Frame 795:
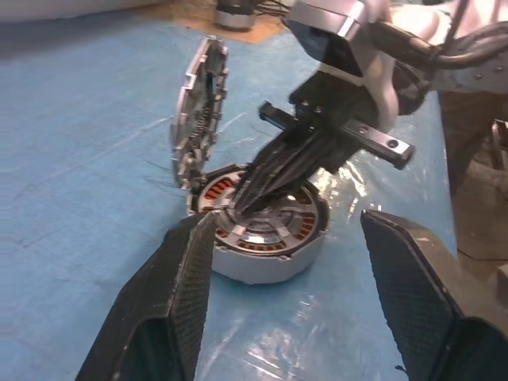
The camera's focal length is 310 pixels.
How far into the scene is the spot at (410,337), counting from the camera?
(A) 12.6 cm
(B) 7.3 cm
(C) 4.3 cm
(B) 7.3 cm
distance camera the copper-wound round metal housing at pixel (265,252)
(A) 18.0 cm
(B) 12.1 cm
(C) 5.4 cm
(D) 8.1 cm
(A) 18.0 cm
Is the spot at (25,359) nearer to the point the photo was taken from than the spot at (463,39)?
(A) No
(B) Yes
(B) Yes
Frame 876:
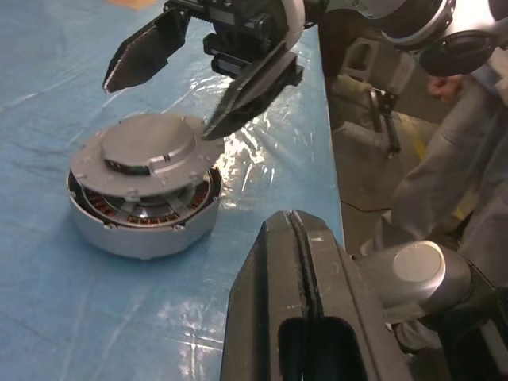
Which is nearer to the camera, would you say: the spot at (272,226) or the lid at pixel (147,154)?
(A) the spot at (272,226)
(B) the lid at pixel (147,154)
(A) the spot at (272,226)
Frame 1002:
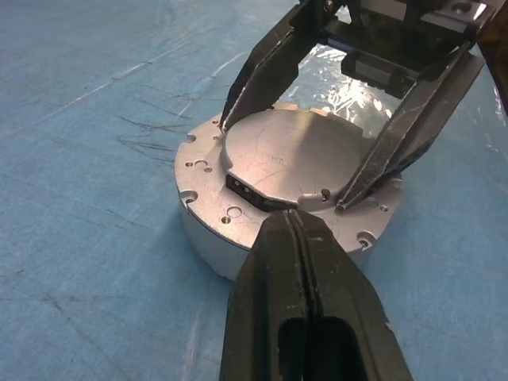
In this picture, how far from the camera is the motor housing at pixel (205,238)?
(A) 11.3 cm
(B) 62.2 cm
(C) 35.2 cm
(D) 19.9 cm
(A) 11.3 cm
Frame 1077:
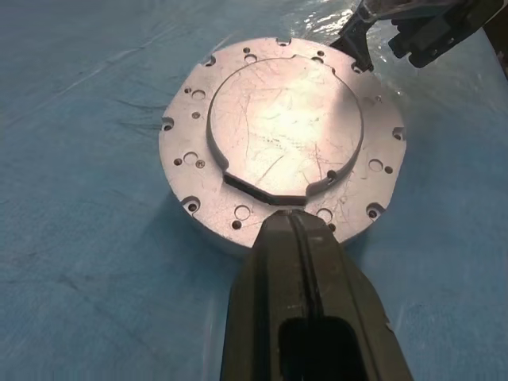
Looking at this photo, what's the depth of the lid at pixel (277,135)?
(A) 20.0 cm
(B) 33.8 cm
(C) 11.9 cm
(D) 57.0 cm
(C) 11.9 cm
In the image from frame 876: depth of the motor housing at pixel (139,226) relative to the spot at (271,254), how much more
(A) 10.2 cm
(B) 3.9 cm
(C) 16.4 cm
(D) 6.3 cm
(A) 10.2 cm
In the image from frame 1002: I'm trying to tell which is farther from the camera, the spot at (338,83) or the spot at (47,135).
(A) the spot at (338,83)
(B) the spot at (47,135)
(A) the spot at (338,83)
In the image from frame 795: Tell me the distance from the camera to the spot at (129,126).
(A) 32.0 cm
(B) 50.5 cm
(A) 32.0 cm
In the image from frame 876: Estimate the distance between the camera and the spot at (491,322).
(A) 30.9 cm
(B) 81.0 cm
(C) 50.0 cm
(A) 30.9 cm
